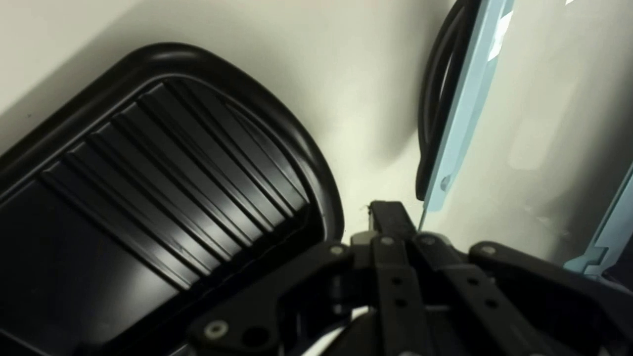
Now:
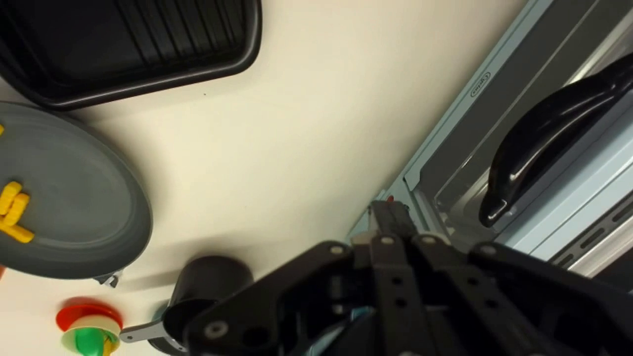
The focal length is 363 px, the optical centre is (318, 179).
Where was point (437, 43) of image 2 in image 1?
[578, 92]
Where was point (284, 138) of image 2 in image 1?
hidden
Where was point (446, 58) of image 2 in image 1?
[595, 103]
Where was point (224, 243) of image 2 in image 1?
out of view
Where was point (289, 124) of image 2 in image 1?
hidden
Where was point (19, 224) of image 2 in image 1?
out of view
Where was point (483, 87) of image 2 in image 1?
out of view
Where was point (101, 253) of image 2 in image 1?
out of view
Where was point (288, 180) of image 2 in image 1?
hidden
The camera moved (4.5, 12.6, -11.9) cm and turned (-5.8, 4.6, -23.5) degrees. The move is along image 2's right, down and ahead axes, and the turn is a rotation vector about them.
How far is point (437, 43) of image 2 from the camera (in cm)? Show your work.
Match in image 1: (578, 92)
Lens distortion: small
Corrected for the turn = (578, 92) rotated by (5.8, -4.6, 23.5) degrees = (559, 161)
Shift in x = 559 − 437 = 122 px
Pixels from centre = 559 − 318 = 241 px
Depth = (focal length × move right − pixels from centre × move ahead) ÷ shift = (363 × 4.5 − 241 × (-11.9)) ÷ 122 = (1633.5 − (-2867.9)) ÷ 122 = 4501.4 ÷ 122 = 36.9 cm
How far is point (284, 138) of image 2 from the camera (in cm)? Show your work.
Match in image 1: hidden, so can't triangulate
Depth ≈ 42.2 cm
